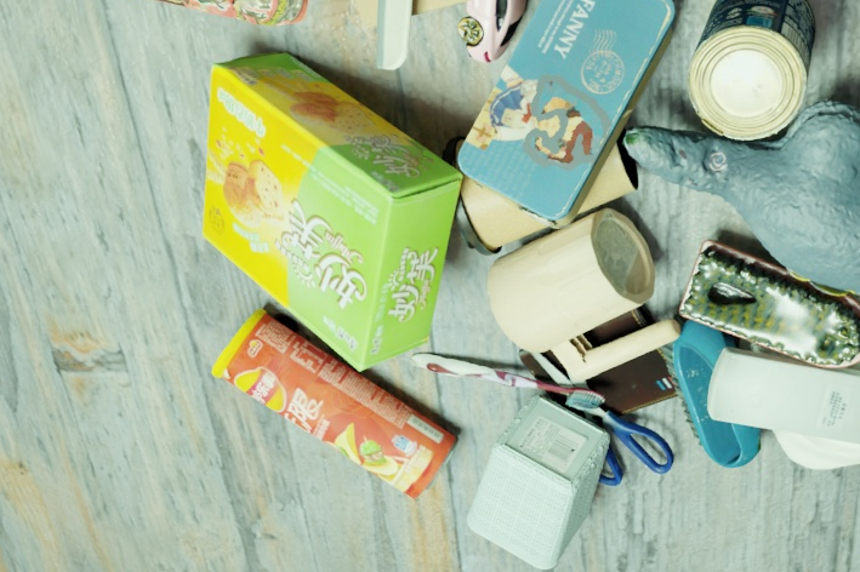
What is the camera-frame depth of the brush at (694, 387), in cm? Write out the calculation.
Edges: (691, 321), (736, 467)
Actual size parallel to the image plane ≈ 12.3 cm
Size in pixels = √((736 - 691)² + (467 - 321)²) = 153 px
Focal length ≈ 1110 px
Distance = focal length · actual size / size in pixels = 1110 · 12.3 / 153 = 89.2 cm
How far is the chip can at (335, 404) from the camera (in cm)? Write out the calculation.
Edges: (230, 340), (436, 474)
Actual size parallel to the image plane ≈ 21.9 cm
Size in pixels = √((436 - 230)² + (474 - 340)²) = 246 px
Distance = focal length · actual size / size in pixels = 1110 · 21.9 / 246 = 98.8 cm
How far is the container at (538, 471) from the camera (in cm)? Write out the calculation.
Edges: (578, 415), (500, 548)
Actual size parallel to the image plane ≈ 13.2 cm
Size in pixels = √((578 - 500)² + (548 - 415)²) = 154 px
Distance = focal length · actual size / size in pixels = 1110 · 13.2 / 154 = 95.1 cm
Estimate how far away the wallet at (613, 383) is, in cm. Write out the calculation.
Edges: (532, 373), (661, 322)
Actual size parallel to the image plane ≈ 11.7 cm
Size in pixels = √((661 - 532)² + (373 - 322)²) = 139 px
Distance = focal length · actual size / size in pixels = 1110 · 11.7 / 139 = 93.4 cm
